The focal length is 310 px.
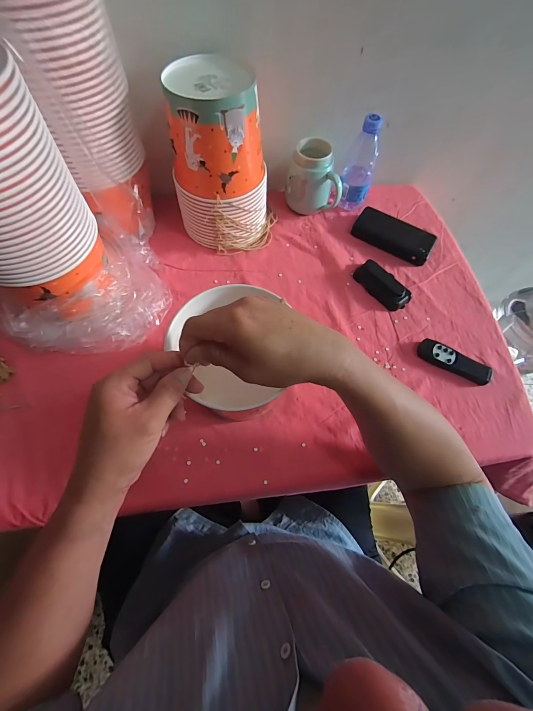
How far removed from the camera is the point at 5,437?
434mm

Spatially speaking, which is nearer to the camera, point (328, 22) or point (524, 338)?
point (328, 22)

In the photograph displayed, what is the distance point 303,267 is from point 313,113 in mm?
272

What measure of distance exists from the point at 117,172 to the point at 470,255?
1464mm

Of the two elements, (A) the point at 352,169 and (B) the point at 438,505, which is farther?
(A) the point at 352,169

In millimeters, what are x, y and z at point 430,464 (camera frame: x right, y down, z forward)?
(180, 120, 336)

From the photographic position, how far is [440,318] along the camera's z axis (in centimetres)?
55.1

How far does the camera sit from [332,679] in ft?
0.76

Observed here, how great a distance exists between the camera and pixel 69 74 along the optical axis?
1.136 ft

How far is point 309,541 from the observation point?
1.429ft

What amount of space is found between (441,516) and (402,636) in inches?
4.51

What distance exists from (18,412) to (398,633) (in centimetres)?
53.7

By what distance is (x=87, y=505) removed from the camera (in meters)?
0.25

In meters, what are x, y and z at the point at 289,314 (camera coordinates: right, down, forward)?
(0.021, -0.036, 0.270)

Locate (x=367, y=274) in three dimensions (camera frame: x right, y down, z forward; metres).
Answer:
(0.189, -0.151, 0.574)

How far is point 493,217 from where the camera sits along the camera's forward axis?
1.25 m

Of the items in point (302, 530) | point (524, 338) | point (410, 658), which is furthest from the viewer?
point (524, 338)

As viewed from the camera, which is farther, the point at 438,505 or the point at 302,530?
the point at 302,530

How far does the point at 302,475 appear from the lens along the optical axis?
43.0 cm

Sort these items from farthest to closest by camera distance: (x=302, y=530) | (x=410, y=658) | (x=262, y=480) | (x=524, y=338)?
(x=524, y=338)
(x=302, y=530)
(x=262, y=480)
(x=410, y=658)

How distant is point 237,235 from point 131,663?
584 millimetres

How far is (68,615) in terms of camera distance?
294 mm

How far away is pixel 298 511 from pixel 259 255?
1.698 feet
